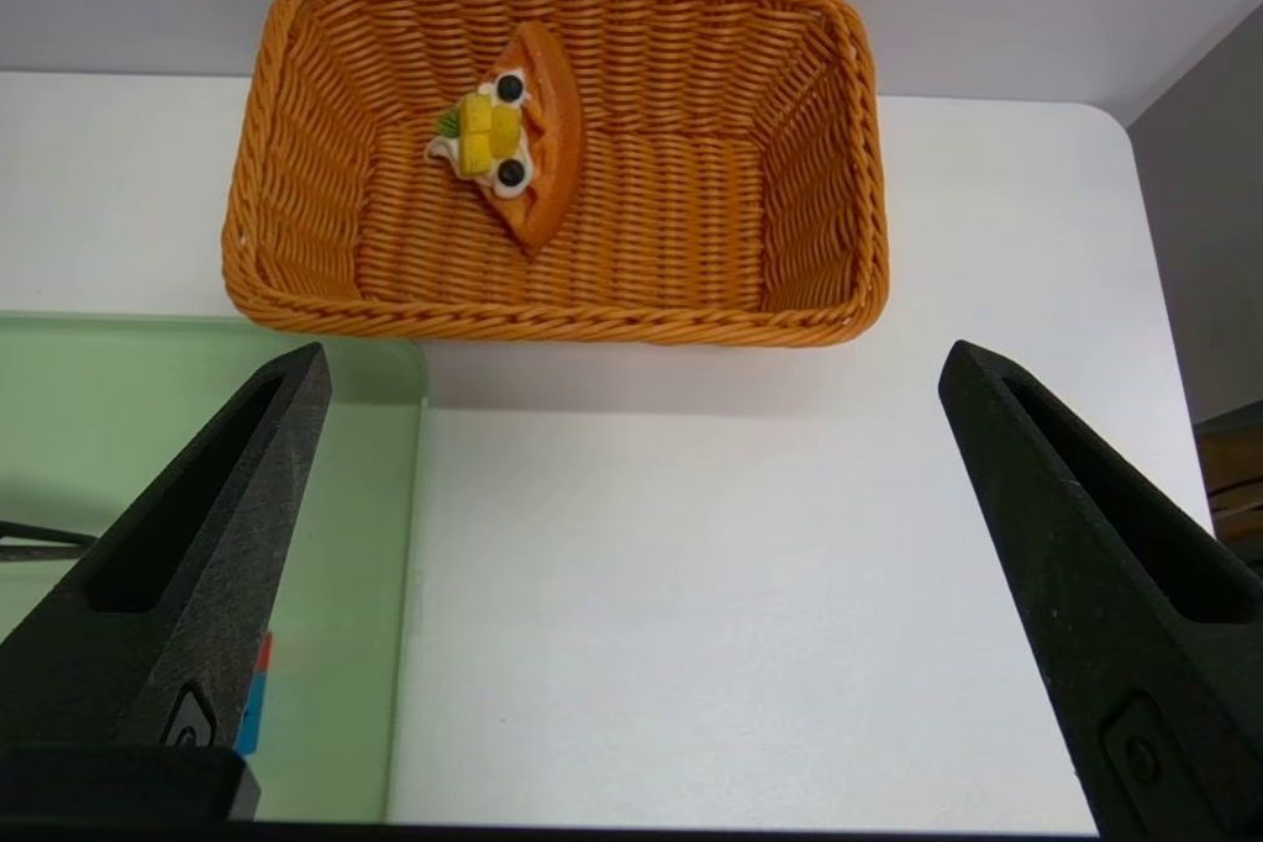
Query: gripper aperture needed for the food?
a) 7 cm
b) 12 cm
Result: a
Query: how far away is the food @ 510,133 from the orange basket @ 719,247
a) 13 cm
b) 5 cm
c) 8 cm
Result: a
